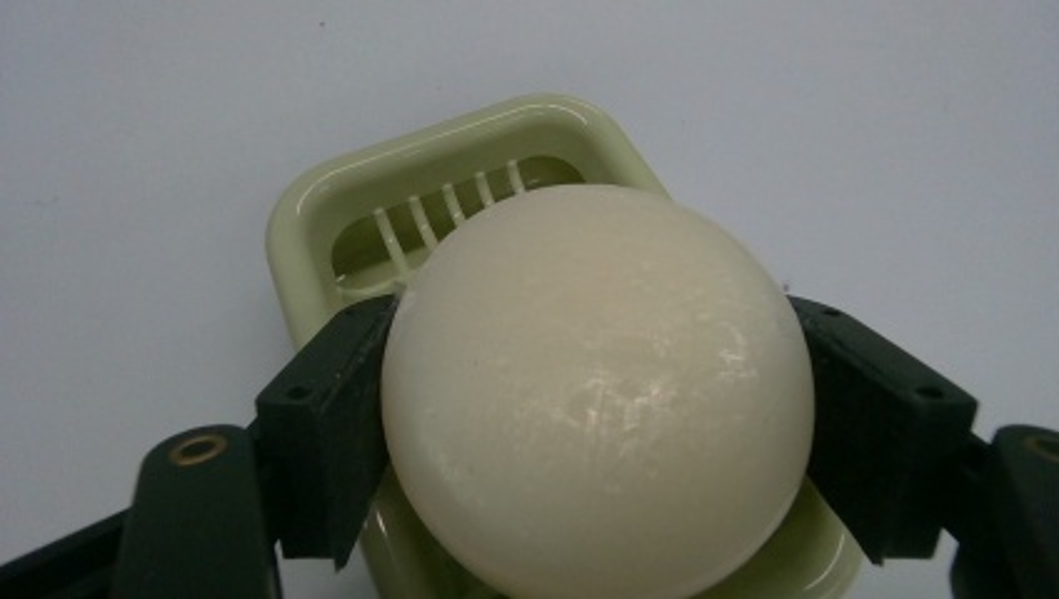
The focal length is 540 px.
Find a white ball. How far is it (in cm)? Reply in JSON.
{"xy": [598, 378], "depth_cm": 6.9}
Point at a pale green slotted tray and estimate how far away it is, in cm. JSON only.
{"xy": [365, 213], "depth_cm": 12.7}
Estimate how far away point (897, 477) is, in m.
0.068
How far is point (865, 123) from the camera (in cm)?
17.7
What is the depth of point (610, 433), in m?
0.067
